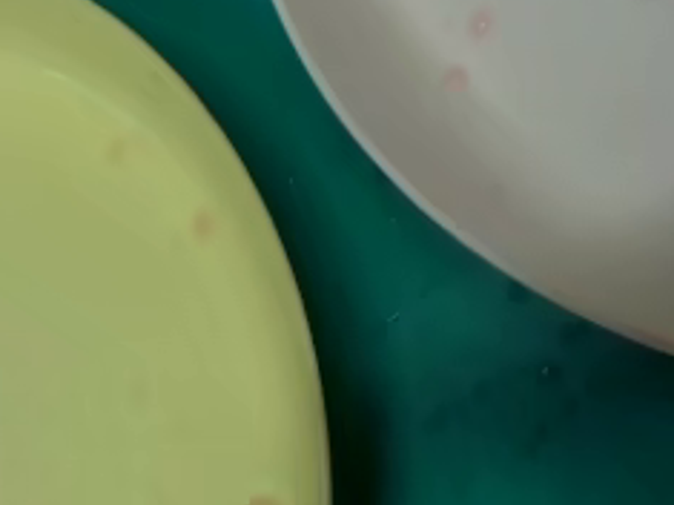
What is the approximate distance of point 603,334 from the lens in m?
0.136

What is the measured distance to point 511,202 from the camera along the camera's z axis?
126 millimetres

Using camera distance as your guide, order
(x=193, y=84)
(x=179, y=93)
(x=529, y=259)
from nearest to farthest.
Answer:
(x=529, y=259)
(x=179, y=93)
(x=193, y=84)

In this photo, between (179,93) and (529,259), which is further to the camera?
(179,93)

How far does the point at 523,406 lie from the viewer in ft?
0.453

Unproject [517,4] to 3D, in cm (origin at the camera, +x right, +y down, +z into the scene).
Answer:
(2.5, -3.5, 13.4)

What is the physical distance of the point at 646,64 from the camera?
5.02 inches

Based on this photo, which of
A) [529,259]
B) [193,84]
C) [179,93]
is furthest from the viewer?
[193,84]

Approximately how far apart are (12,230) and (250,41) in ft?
0.171

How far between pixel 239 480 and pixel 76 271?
45mm

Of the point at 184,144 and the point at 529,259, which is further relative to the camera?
the point at 184,144

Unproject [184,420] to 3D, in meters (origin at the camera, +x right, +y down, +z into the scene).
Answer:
(-0.024, 0.027, 0.146)

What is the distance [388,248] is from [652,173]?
0.138 ft

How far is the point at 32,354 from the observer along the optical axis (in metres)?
0.157

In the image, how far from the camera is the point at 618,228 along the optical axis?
12.2cm

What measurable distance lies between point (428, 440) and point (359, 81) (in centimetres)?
5.5

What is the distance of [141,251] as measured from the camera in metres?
0.151

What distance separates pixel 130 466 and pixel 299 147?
0.058 metres

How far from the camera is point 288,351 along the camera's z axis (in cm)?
13.6

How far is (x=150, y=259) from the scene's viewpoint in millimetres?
151

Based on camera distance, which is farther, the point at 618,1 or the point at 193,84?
the point at 193,84

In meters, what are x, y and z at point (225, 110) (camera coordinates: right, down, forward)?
(-0.019, -0.023, 0.158)
